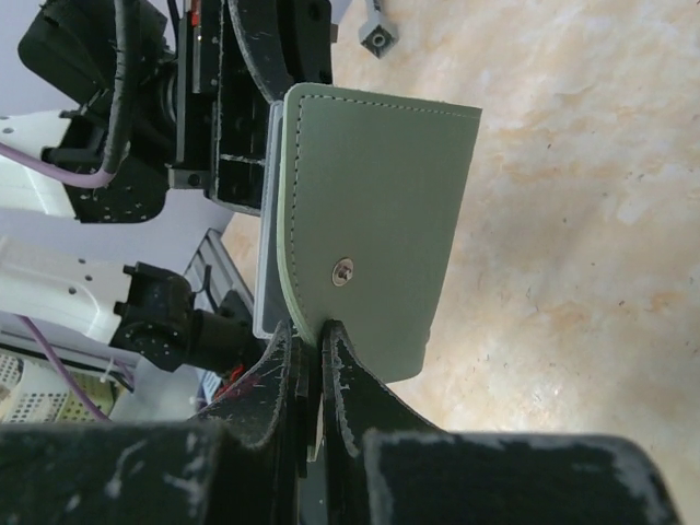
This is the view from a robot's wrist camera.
> Compare the depth of the metal snap at (341, 271) and pixel (676, 325). Which is farther?
pixel (676, 325)
> Where along the depth axis is pixel (699, 144), counting from the camera?
approximately 9.9 inches
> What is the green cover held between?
It is held between the dark jaws of the gripper at the bottom of the picture.
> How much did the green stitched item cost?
I can't tell its price from the photo.
> What's the depth of pixel (322, 278) in this frame?
approximately 5.2 inches
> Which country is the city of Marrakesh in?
Marrakesh is in Morocco.
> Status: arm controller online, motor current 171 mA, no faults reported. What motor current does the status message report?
The reported motor current is 171 mA.
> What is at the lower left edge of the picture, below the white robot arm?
It looks like a plastic basket with holes in its sides.
